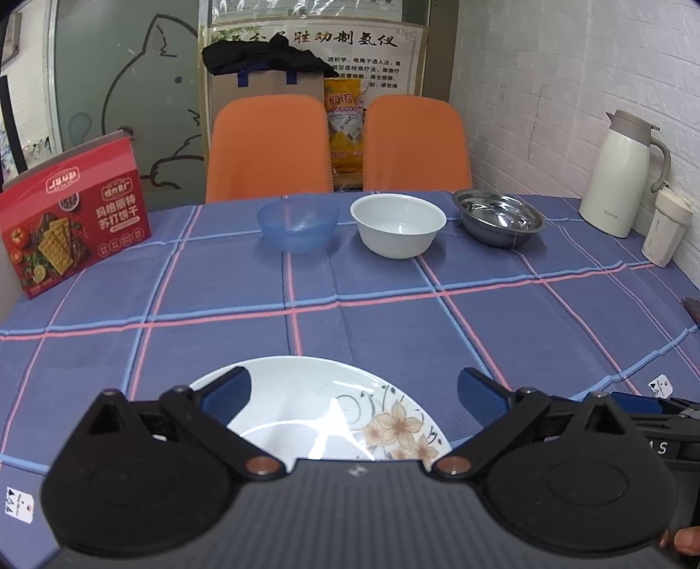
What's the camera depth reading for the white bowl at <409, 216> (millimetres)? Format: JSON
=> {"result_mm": 430}
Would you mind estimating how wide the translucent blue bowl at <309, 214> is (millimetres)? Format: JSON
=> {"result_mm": 87}
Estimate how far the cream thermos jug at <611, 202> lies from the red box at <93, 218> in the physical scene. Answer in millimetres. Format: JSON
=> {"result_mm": 887}
